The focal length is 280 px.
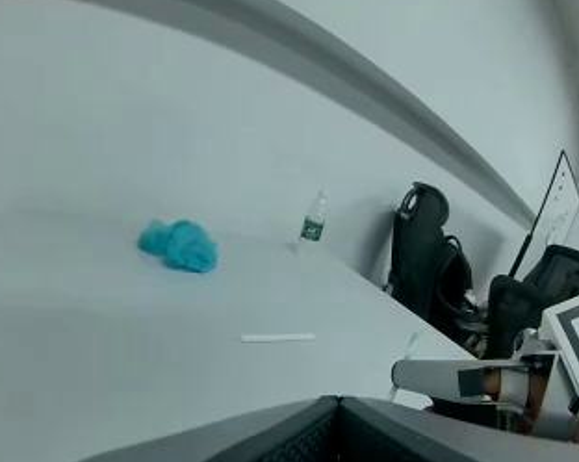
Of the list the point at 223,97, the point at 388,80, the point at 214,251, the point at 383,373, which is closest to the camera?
the point at 383,373

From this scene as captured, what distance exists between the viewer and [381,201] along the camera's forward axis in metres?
1.39

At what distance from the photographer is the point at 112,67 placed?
725 mm

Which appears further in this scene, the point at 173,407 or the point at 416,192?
the point at 416,192

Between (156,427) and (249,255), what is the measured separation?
23.17 inches

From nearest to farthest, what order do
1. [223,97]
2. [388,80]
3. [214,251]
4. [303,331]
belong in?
[303,331] → [214,251] → [223,97] → [388,80]

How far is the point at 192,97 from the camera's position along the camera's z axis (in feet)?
2.83

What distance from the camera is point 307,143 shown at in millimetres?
1098

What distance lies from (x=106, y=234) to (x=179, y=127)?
0.41m

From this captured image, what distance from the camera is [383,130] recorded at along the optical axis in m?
1.24

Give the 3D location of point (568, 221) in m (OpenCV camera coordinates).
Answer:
(2.437, -0.169, 1.773)

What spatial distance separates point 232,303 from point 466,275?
3.613ft

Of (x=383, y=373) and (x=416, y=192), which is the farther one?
(x=416, y=192)

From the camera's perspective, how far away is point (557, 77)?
173.5cm

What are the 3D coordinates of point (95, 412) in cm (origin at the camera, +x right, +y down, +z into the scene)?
(-20.1, 17.1, 22.2)

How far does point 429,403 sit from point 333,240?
40.06 inches

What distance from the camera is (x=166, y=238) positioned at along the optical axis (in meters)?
0.62

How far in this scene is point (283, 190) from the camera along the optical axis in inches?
44.14

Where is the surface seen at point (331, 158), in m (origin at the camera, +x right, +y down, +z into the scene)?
(0.171, -0.309, 1.172)

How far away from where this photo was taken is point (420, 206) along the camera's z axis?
1.22 m

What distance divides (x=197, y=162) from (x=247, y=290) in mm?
549

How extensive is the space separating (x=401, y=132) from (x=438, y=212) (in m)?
0.47

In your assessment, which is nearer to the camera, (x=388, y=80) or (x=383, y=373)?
(x=383, y=373)
